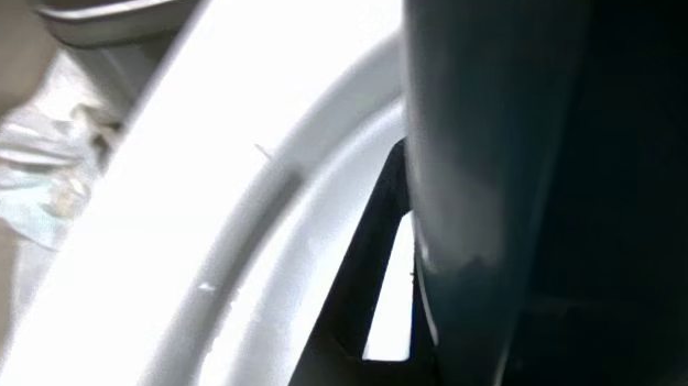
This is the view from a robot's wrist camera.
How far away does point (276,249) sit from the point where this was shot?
28.4 centimeters

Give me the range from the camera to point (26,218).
67.7 centimeters

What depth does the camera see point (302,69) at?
24.1 centimeters

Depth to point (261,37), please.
24.5 centimeters

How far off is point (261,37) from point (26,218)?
50.9 centimeters

